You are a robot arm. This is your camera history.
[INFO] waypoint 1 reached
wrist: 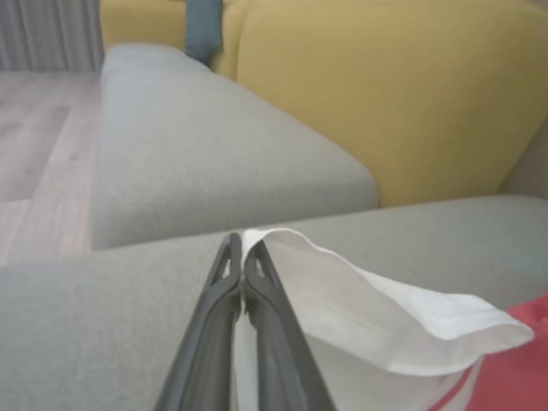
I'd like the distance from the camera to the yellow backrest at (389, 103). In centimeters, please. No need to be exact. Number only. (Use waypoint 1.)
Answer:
63
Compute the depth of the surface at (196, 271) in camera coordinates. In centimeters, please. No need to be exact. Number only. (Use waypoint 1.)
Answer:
26
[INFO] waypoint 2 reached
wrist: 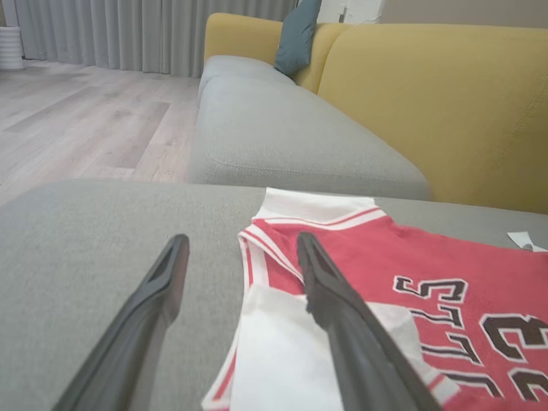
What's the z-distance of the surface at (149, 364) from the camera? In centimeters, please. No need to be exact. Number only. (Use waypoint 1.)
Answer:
17
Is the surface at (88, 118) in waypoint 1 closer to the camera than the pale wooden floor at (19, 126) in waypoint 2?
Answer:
no
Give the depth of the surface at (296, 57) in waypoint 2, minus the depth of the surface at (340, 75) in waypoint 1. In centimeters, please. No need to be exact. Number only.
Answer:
96
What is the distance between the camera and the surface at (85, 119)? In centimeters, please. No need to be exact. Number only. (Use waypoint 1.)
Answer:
157
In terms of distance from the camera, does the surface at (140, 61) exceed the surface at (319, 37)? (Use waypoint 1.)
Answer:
yes
